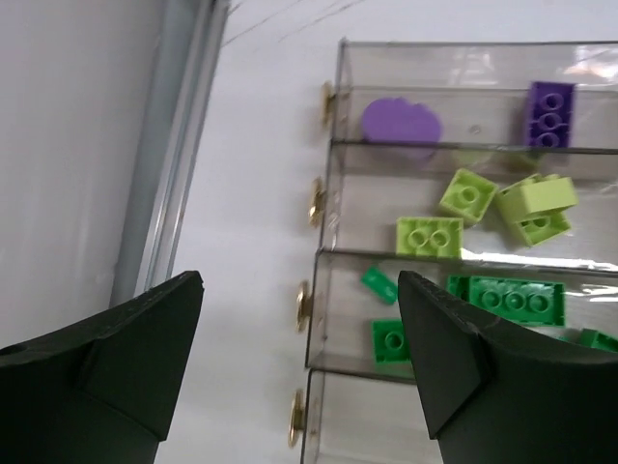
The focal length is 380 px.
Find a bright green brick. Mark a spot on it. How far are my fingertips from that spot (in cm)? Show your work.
Where the fingertips would meet: pixel (297, 278), depth ≈ 14.9 cm
Bright green brick: pixel (435, 237), depth ≈ 28.5 cm
Forward = object depth - fingertip depth = 28.5 - 14.9 = 13.6 cm
Right of the fingertips ≈ 9.9 cm
Down from the fingertips ≈ -1.6 cm
Total distance = √(forward² + right² + down²) = √(13.6² + 9.9² + (-1.6)²) = 16.9 cm
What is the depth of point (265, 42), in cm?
36.0
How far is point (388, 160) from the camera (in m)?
0.303
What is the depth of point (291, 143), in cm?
34.0
